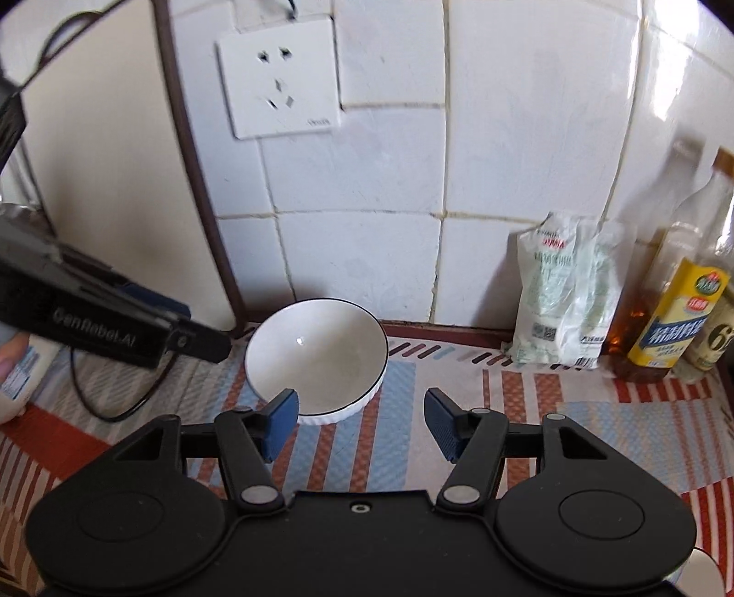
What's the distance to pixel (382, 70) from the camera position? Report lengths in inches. 7.5
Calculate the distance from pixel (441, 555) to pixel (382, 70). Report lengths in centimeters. 25.6
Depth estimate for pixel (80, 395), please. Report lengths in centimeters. 30.6
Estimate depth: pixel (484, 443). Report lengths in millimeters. 77
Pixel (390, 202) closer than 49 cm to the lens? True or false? true
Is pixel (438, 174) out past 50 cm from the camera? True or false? false
